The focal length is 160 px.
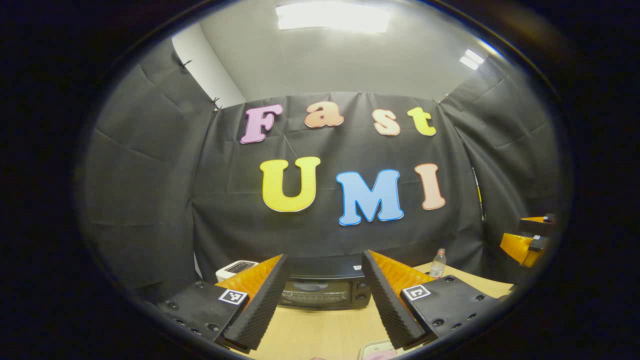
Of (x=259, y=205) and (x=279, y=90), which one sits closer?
(x=259, y=205)

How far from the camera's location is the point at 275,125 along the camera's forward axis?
1044mm

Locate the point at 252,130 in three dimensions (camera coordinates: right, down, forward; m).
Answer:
(-0.490, -0.437, 1.041)

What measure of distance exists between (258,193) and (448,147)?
1.309 m

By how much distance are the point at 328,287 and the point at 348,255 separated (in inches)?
12.90

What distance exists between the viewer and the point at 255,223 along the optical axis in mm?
803

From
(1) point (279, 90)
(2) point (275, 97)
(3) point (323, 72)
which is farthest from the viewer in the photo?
(1) point (279, 90)

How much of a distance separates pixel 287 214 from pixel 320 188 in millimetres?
235

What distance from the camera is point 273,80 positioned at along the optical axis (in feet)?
7.204

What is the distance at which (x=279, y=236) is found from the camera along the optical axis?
2.568 ft

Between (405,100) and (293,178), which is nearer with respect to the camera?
(293,178)

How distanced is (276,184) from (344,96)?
0.936 meters

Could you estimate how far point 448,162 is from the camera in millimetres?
815

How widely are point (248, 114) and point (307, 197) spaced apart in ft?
3.044

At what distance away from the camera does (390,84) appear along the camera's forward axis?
201.9cm

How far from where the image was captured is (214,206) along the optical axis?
82.6 centimetres

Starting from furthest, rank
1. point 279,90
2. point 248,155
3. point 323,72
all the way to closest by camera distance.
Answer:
point 279,90, point 323,72, point 248,155

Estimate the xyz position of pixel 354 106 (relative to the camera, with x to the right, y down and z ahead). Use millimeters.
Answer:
(256, -645, 1044)

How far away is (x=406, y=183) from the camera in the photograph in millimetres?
818

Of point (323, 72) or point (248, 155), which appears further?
point (323, 72)

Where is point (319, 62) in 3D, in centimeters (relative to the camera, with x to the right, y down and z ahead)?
(-0.8, -215.9, 183.6)

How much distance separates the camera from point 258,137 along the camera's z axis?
1.014 meters

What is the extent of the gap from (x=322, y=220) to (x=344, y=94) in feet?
3.573
